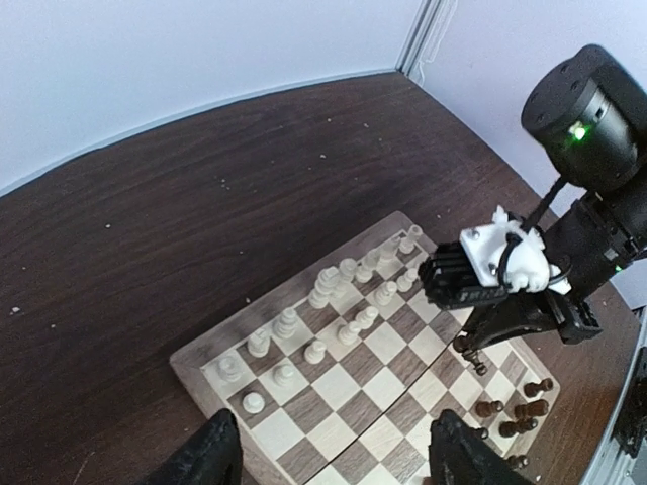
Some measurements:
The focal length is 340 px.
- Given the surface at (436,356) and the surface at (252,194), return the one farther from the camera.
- the surface at (252,194)
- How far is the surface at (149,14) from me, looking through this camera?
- 29.9 centimeters
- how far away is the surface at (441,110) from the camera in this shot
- 59.4 centimeters
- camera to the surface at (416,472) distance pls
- 23.6 centimeters
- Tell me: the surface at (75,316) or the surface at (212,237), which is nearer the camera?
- the surface at (75,316)
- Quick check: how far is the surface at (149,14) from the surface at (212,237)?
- 29.0 centimeters
